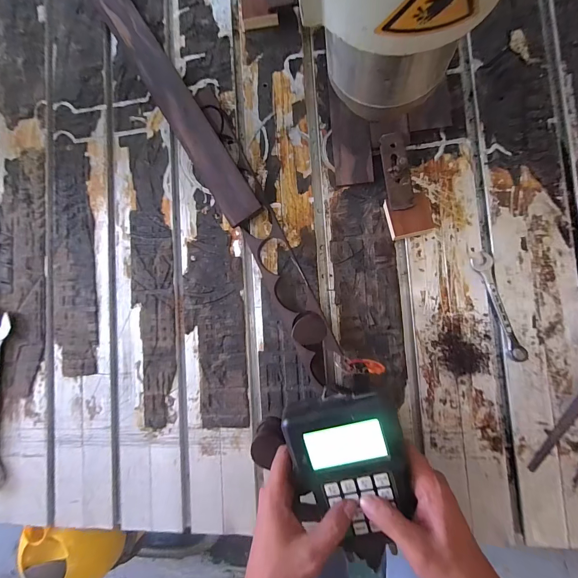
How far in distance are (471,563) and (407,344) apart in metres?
0.204

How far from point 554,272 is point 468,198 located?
131 mm

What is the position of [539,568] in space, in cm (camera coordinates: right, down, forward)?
(80.9, 89.2, 106.1)

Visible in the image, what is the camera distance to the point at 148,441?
0.450m

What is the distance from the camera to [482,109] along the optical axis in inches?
14.84

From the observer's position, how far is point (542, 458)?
1.200ft

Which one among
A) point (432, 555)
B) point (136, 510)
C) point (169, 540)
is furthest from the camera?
point (169, 540)

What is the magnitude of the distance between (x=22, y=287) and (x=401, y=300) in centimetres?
54.5

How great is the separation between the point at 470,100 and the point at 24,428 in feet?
2.502

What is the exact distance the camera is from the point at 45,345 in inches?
18.89

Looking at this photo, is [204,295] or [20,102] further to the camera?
[20,102]

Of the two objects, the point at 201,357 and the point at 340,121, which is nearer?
the point at 340,121

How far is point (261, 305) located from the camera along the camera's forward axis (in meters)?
0.424

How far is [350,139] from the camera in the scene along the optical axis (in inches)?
15.57

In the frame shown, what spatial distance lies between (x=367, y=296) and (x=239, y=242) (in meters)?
0.185

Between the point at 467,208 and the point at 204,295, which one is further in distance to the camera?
the point at 204,295

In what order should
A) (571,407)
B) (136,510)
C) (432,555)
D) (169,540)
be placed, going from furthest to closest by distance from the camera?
(169,540)
(136,510)
(571,407)
(432,555)

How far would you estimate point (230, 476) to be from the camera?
1.424ft

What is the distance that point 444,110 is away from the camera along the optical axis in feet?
1.214

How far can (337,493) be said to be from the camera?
0.316 metres

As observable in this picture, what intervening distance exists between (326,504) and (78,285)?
429mm

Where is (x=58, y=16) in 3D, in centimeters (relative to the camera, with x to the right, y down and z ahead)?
(-35.8, -42.6, 47.8)

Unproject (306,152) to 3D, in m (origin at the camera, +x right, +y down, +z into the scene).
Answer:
(0.025, -0.186, 0.417)
